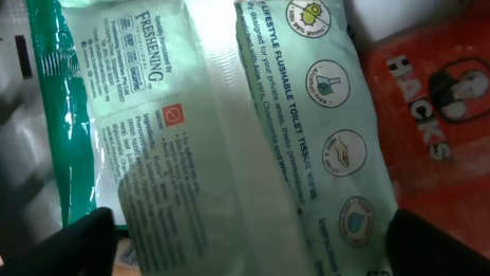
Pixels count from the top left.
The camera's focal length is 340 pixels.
the pale green wipes pack at (313, 102) position wrt fingertips: 17 millimeters right, 35 millimeters up, 8 millimeters forward
